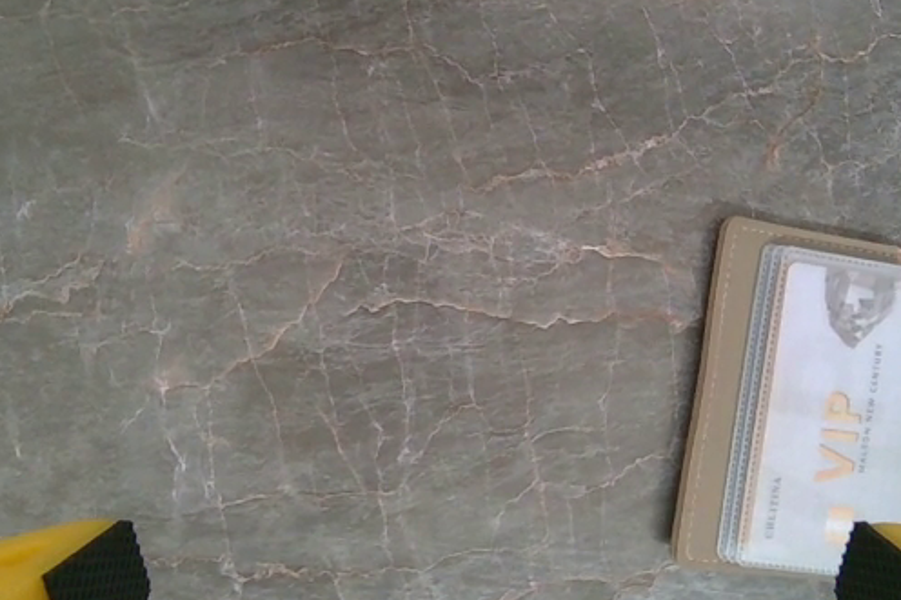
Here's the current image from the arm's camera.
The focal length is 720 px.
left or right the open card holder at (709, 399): right
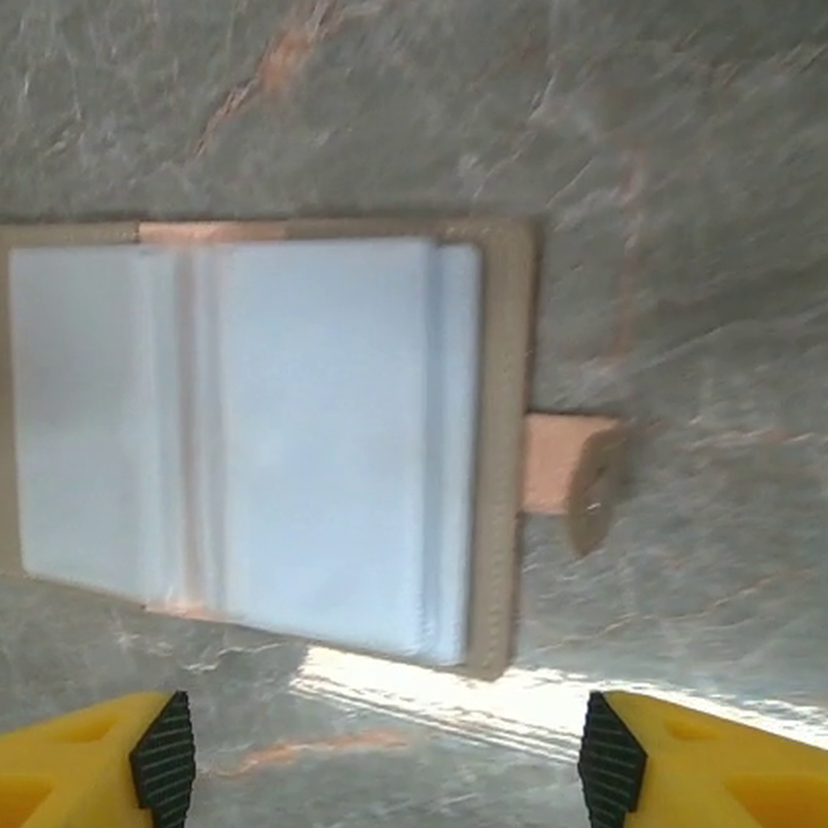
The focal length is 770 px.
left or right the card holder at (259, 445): left
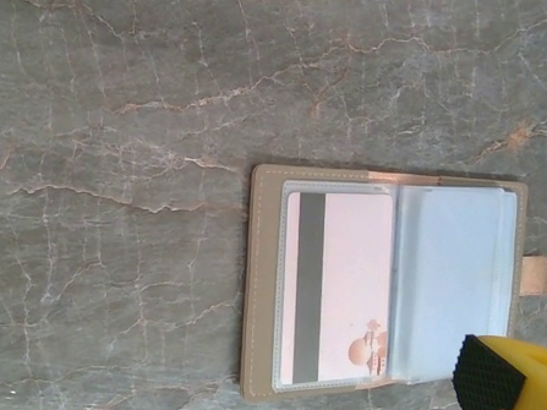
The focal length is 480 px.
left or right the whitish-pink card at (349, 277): right
